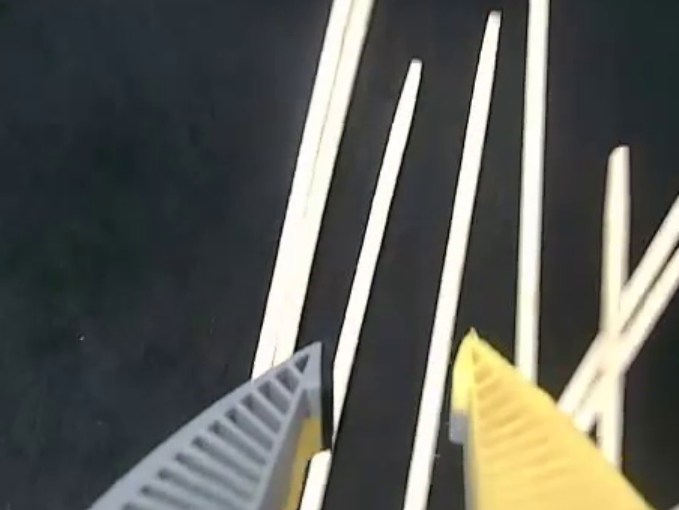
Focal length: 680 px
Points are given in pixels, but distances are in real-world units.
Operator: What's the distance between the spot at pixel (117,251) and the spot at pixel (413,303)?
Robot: 0.097 m
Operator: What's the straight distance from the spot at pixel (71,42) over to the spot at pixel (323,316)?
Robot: 0.124 m
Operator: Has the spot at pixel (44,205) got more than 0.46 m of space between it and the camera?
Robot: no
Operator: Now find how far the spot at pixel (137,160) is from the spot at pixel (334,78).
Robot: 0.070 m
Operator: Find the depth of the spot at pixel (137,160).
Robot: 0.227 m
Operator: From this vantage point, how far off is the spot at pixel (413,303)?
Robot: 0.220 m
